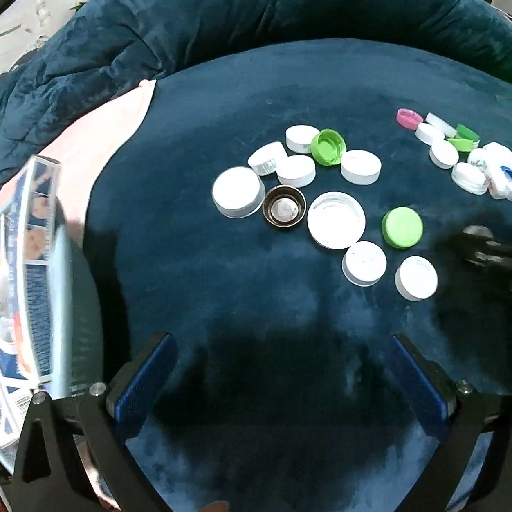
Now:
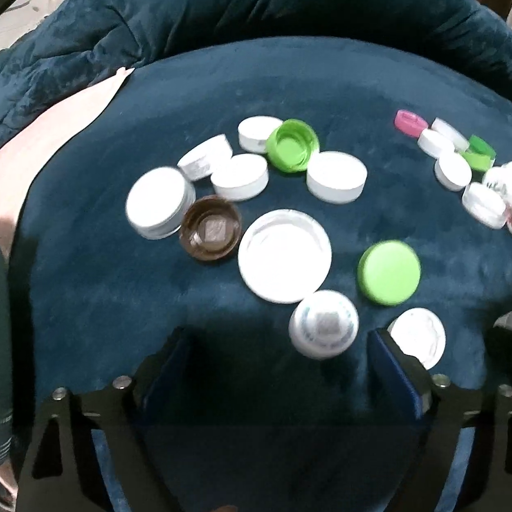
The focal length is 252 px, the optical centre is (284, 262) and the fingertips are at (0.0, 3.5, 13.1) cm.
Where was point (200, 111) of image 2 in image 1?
[242, 120]
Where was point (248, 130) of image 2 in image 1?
[294, 137]
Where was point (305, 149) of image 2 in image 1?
[335, 149]
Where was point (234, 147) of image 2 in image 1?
[286, 150]
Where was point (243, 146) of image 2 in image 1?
[291, 148]
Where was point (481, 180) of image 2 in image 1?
[466, 159]
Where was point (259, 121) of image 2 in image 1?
[300, 129]
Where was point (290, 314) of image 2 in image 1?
[342, 257]
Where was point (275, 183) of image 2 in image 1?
[319, 174]
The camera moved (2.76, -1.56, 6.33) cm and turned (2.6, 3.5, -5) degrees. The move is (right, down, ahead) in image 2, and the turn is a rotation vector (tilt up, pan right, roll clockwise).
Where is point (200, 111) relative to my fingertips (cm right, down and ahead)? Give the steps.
In image 1: (242, 120)
Lens distortion: too large to triangulate
Depth ≈ 19.0 cm
Right of the camera ≈ -7.7 cm
Down from the camera ≈ -13.7 cm
From the fingertips = (right, down, depth) - fingertips = (-7.7, -13.7, 19.0) - (0.0, 3.5, 13.1) = (-7.7, -17.2, 5.9) cm
If I closed now, would that point be between the fingertips? no
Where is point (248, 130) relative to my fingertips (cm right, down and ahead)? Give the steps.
In image 1: (294, 137)
Lens distortion: too large to triangulate
Depth ≈ 14.4 cm
Right of the camera ≈ -2.3 cm
Down from the camera ≈ -8.4 cm
From the fingertips = (right, down, depth) - fingertips = (-2.3, -8.4, 14.4) - (0.0, 3.5, 13.1) = (-2.3, -11.9, 1.3) cm
If I closed now, would that point be between the fingertips? no
